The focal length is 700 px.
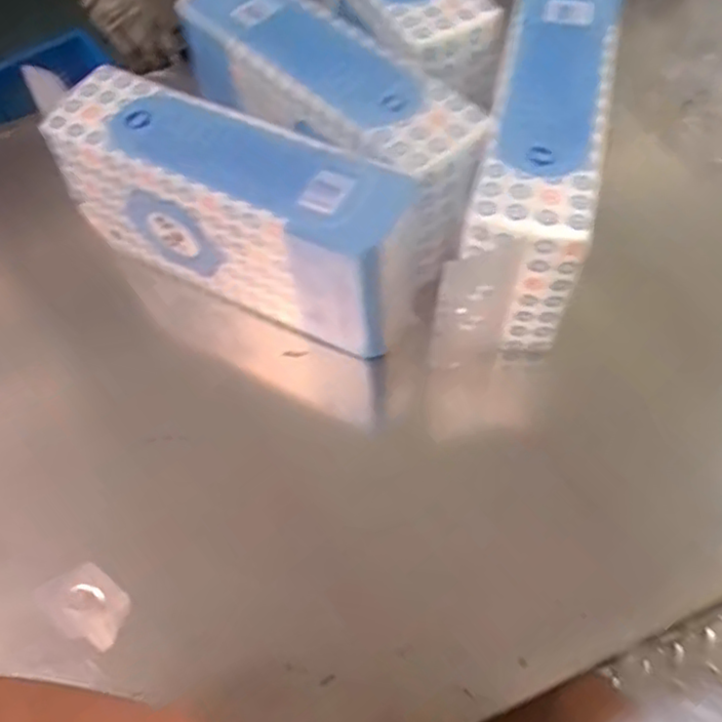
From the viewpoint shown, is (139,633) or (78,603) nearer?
(78,603)

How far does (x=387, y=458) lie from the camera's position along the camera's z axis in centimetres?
78.7

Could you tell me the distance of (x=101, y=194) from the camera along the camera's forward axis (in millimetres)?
626

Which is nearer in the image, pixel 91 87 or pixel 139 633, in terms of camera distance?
pixel 91 87

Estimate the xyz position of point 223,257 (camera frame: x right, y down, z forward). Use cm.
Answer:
(-12.2, -9.1, 61.5)

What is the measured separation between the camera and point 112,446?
2.556 ft

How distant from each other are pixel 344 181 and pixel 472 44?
0.20m

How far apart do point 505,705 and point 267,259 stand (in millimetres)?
384

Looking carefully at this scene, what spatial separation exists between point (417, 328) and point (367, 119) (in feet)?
0.63

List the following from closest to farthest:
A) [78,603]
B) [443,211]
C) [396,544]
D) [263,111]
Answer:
[78,603] → [443,211] → [263,111] → [396,544]

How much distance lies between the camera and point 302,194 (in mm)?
546

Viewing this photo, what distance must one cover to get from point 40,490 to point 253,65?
1.623 feet

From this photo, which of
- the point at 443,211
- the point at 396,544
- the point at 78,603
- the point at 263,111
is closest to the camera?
the point at 78,603

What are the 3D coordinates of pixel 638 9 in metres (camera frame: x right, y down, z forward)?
(0.527, -0.668, 1.357)

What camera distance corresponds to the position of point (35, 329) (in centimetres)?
112.8

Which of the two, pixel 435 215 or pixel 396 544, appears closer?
pixel 435 215

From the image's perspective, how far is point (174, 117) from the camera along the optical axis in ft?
1.91

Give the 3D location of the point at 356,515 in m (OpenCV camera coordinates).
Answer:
(-0.006, 0.179, 0.807)

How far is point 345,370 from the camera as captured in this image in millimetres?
681

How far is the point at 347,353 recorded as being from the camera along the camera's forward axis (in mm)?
654

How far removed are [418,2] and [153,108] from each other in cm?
25.5

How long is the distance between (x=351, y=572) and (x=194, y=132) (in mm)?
515

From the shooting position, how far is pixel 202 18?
660 mm
